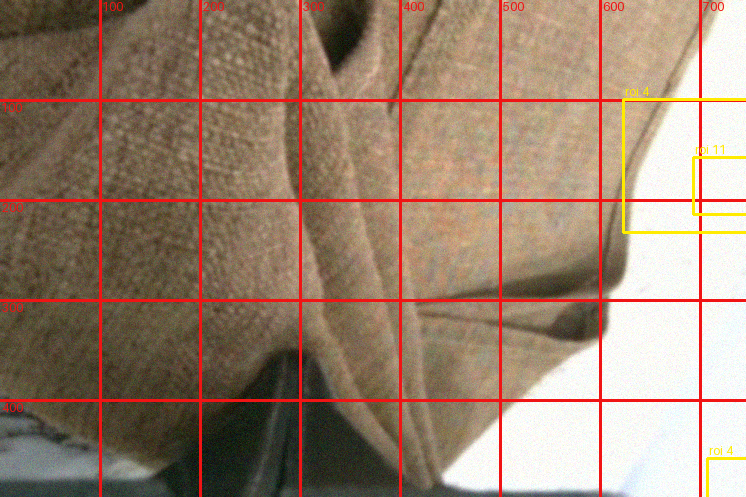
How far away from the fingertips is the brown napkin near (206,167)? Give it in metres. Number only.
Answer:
0.071
